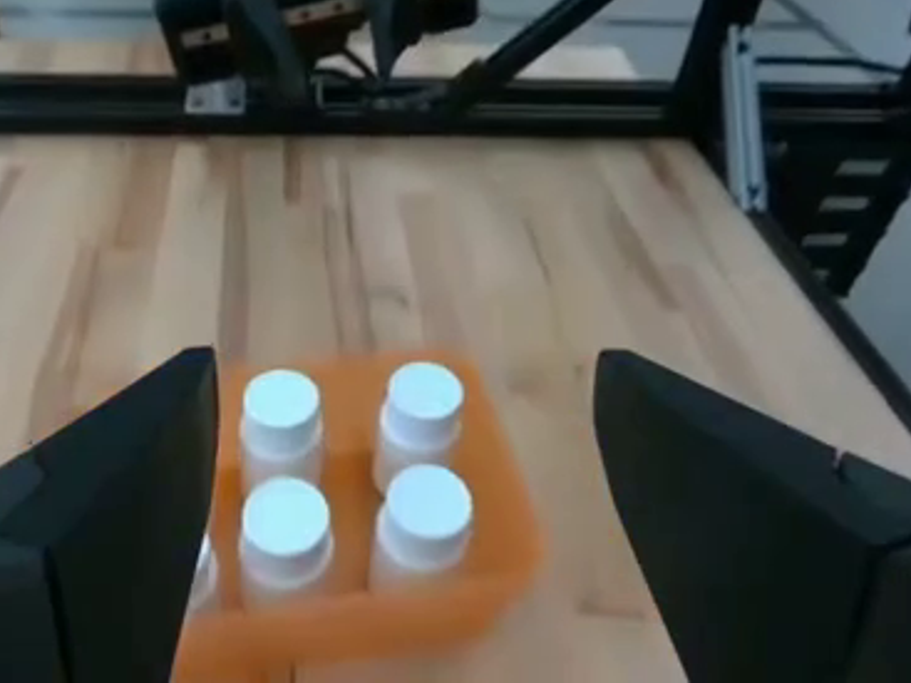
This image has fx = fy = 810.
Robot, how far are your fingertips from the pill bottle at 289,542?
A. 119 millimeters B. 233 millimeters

B

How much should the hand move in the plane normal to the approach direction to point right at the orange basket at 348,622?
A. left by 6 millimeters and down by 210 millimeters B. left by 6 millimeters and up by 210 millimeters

A

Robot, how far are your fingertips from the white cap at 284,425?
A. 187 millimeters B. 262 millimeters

B

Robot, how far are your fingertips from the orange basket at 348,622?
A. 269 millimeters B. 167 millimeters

A

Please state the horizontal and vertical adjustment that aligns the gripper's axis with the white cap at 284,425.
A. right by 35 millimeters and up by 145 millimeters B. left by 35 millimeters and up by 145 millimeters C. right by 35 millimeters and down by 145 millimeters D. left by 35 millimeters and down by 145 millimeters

D

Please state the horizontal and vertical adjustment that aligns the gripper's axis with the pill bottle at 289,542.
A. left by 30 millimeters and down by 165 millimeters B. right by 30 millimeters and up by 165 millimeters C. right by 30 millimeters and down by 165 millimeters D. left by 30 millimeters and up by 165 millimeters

A

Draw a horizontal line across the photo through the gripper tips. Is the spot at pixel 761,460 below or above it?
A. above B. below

B

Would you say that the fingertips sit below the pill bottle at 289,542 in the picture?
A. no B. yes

A

